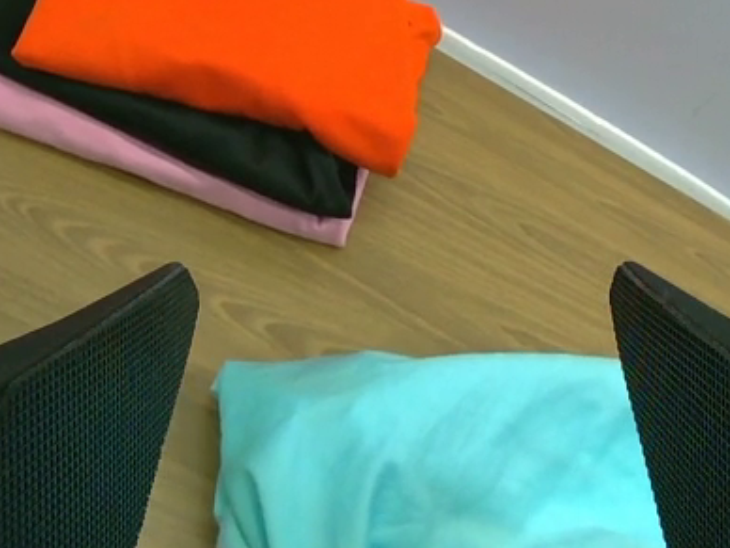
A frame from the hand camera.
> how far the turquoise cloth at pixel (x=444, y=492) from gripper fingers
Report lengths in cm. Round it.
25 cm
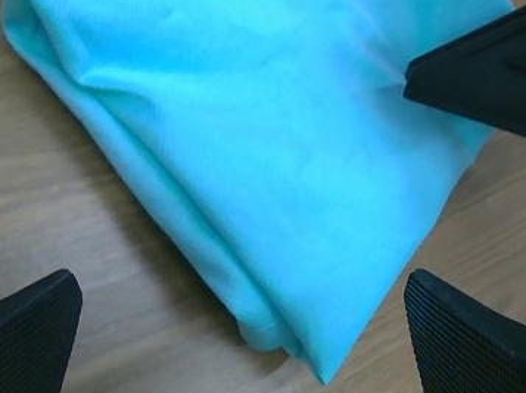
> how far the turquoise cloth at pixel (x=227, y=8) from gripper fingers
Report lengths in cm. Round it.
11 cm
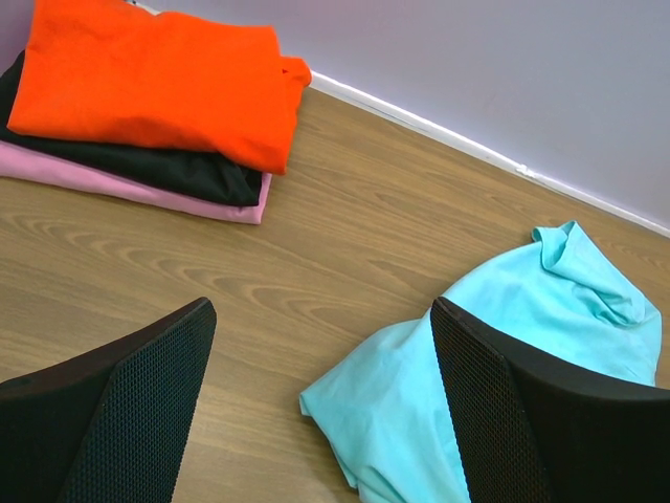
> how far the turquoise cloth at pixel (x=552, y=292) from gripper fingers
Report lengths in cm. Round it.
42 cm
